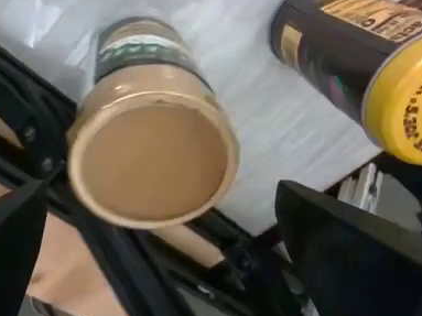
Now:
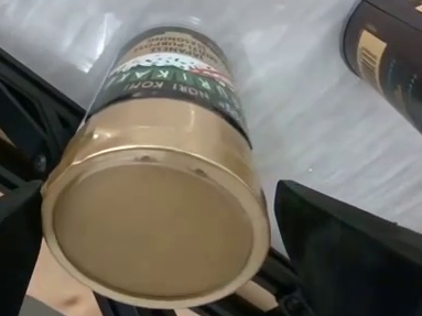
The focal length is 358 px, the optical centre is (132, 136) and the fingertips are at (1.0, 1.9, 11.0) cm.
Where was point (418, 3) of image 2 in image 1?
[321, 5]
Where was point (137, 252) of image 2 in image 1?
[143, 181]
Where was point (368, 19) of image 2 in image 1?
[288, 16]
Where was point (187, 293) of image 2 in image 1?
[175, 213]
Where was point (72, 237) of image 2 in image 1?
[95, 175]
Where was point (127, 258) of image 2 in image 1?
[135, 186]
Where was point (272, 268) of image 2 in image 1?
[216, 224]
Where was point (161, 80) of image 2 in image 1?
[152, 53]
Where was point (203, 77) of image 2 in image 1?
[179, 53]
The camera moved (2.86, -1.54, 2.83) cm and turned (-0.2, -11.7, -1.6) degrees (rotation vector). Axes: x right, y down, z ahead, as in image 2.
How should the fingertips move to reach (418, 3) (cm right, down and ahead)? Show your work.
Same point in image 1: (321, 5)
Lens distortion: small
Without the rotation = (321, 5) rotated by (0.2, 11.7, 1.6) degrees = (432, -9)
Disparity in x = 432 − 418 = 14 px
Pixels from centre = 432 − 132 = 300 px
Depth = (focal length × move right − pixels from centre × move ahead) ÷ disparity = (358 × 2.86 − 300 × 2.83) ÷ 14 = (1023.88 − 849) ÷ 14 = 174.88 ÷ 14 = 12.5 cm
Right of the camera ≈ 10.1 cm
Down from the camera ≈ -4.7 cm
Offset = (right, down, depth) − fingertips = (10.1, -4.7, 12.5) − (1.0, 1.9, 11.0) = (9.1, -6.6, 1.5) cm
Is that point where the fingertips would close? no
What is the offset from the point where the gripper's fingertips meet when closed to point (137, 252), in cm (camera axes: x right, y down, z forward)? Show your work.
Same point in image 1: (143, 181)
Lens distortion: small
Without the rotation = (143, 181) rotated by (0.2, 11.7, 1.6) degrees = (216, 182)
Disparity in x = 216 − 137 = 79 px
Pixels from centre = 216 − 132 = 84 px
Depth = (focal length × move right − pixels from centre × move ahead) ÷ disparity = (358 × 2.86 − 84 × 2.83) ÷ 79 = (1023.88 − 237.72) ÷ 79 = 786.16 ÷ 79 = 10.0 cm
Right of the camera = (x − centre x) × depth ÷ focal length = (137 − 132) × 10.0 ÷ 358 = 0.1 cm
Down from the camera = (y − centre y) × depth ÷ focal length = (252 − 136) × 10.0 ÷ 358 = 3.2 cm
Offset = (right, down, depth) − fingertips = (0.1, 3.2, 10.0) − (1.0, 1.9, 11.0) = (-0.9, 1.3, -1.0) cm
Is that point where the fingertips would close? yes
